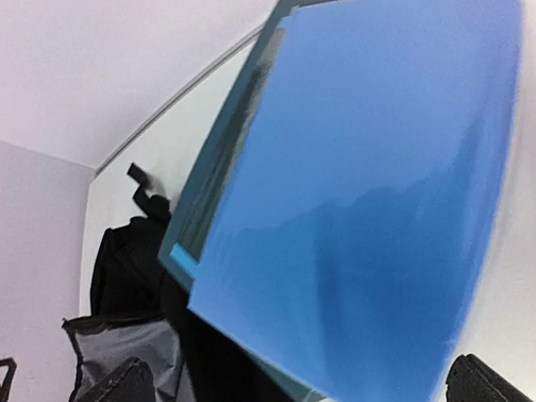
Query: What about the blue book @ <338, 268>, within 15 cm of the jaw tips?
Result: yes
